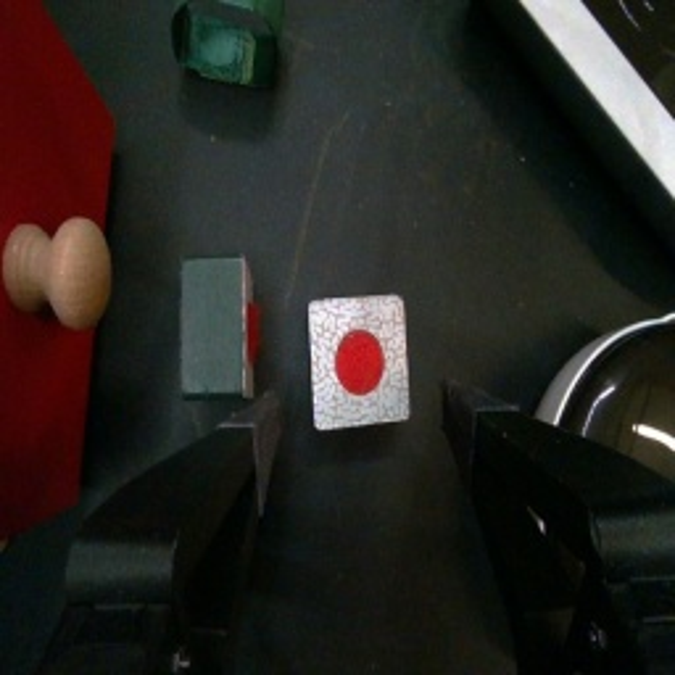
Q1. Determine the distance from the black table at 502,238 to the dark green-sided block at 217,322.
A1. approx. 13.0 centimeters

Q2. How much further from the camera does the black table at 502,238 appear to be than the dark green-sided block at 217,322?
A2. approx. 4.8 centimeters

Q3. Is the spot at pixel 69,428 nearer to the camera than the spot at pixel 578,212, or the other way round?
A3. the spot at pixel 69,428

Q4. Where along the depth axis is the spot at pixel 109,478, counting from the camera?
A4. approx. 16.3 centimeters

Q5. What distance is the spot at pixel 336,570 from the camera at?
A5. approx. 17.1 centimeters

